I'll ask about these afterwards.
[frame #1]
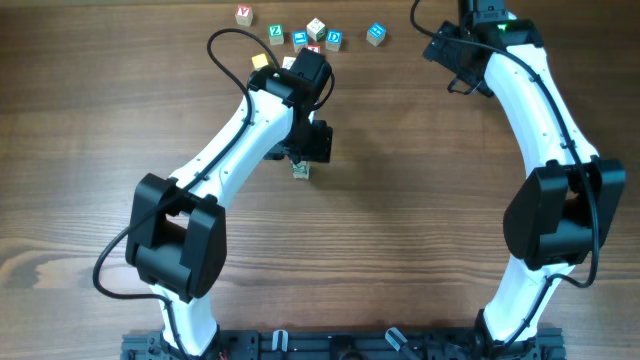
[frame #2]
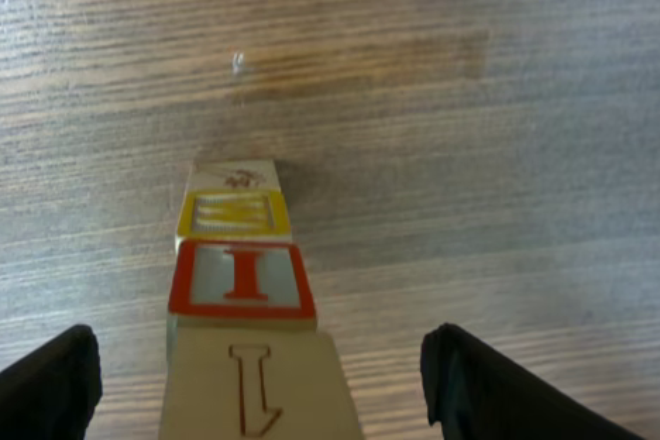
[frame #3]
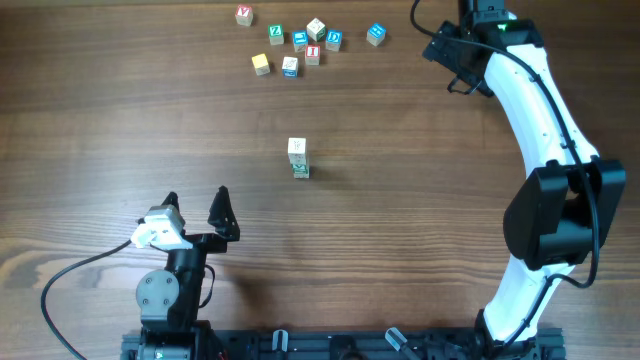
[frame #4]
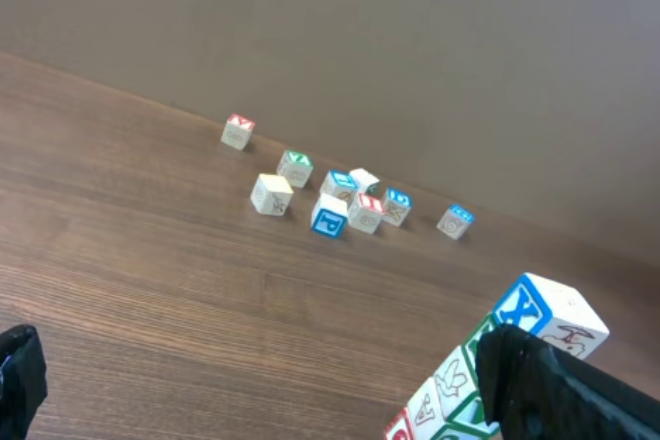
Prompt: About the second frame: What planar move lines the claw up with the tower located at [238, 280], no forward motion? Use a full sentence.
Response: The lateral and vertical move bringing the gripper in line with the tower located at [238, 280] is 0.006 meters to the left and 0.011 meters up.

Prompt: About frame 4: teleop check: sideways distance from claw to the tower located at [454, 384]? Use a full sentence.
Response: The lateral move that lines the hand up with the tower located at [454, 384] is 0.102 meters to the right.

